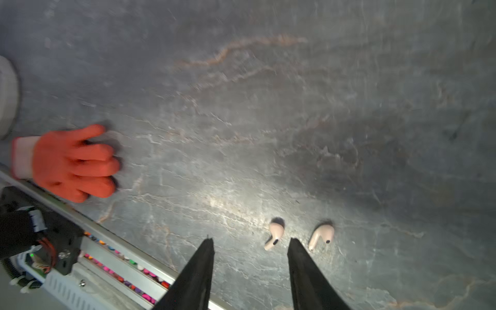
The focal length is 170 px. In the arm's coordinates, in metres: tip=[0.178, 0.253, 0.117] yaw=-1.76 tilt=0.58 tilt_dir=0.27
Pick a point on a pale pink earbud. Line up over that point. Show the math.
Pale pink earbud: pixel (324, 233)
Where the gripper would land: (274, 201)
Error right in the image ~ 0.050 m
Error up in the image ~ -0.023 m
Image right, in the arm's axes = (cos(yaw), sin(yaw)) = (cos(-1.76), sin(-1.76)) = (-0.188, -0.982)
Image up, in the arm's axes = (-sin(yaw), cos(yaw)) = (0.982, -0.188)
Move = error right * image right + error up * image up = 0.050 * (-0.188, -0.982) + (-0.023) * (0.982, -0.188) = (-0.032, -0.045) m
Goal = tip + move = (0.178, 0.253) + (-0.032, -0.045) = (0.146, 0.208) m
Distance to move = sqrt((-0.032)**2 + (-0.045)**2) = 0.055 m
Lined up before moving (within 0.02 m)? 0.055 >= 0.02, so no
